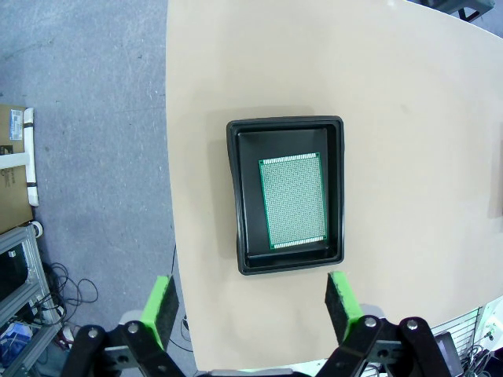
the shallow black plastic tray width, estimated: 132 millimetres.
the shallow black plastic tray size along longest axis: 188 millimetres.
